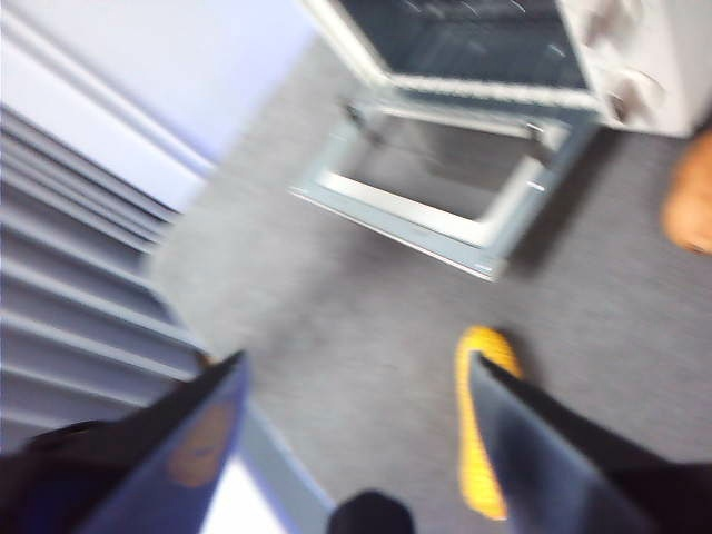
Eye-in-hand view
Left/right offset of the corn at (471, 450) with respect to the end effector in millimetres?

73 mm to the right, more or less.

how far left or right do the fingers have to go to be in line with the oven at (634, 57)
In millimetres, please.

Roughly 170 mm to the right.

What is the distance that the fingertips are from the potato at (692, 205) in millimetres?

The fingertips are 279 mm from the potato at (692, 205).

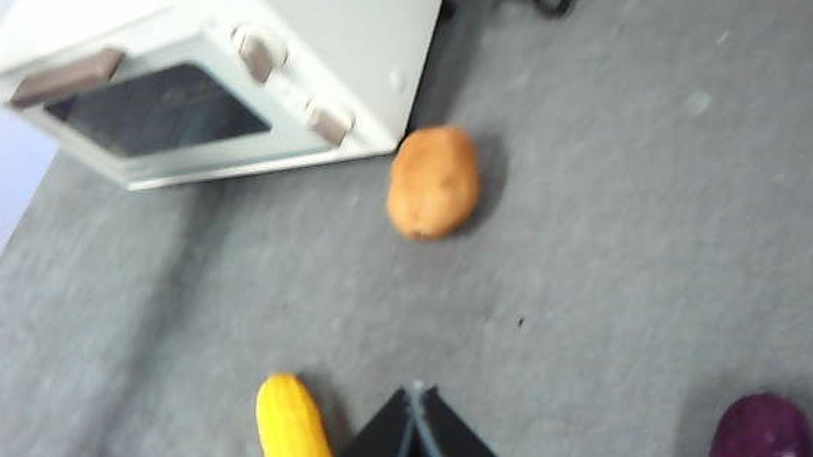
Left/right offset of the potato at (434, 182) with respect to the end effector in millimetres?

10 mm to the right, more or less.

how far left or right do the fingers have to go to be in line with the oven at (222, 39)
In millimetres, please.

Roughly 130 mm to the left.

